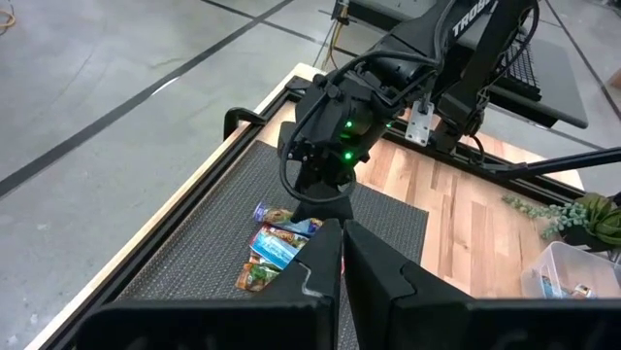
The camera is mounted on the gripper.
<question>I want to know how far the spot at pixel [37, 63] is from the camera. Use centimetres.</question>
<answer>192.4 cm.</answer>
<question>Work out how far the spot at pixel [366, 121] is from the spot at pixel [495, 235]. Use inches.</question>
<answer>15.8 in.</answer>
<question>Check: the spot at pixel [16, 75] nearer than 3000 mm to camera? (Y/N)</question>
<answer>Y.</answer>
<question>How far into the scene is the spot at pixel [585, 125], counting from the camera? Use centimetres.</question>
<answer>83.0 cm.</answer>
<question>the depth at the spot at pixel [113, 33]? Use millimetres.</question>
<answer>2311 mm.</answer>
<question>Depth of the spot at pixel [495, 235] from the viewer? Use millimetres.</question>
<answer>579 mm.</answer>
